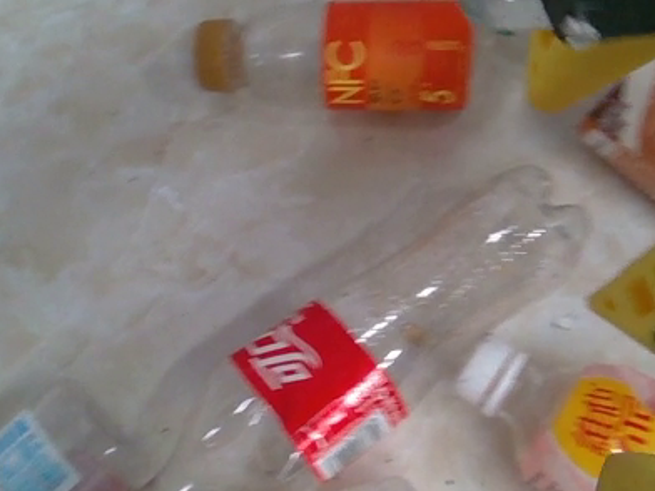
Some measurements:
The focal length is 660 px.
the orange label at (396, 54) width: 7.4 cm
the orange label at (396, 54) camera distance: 33.0 cm
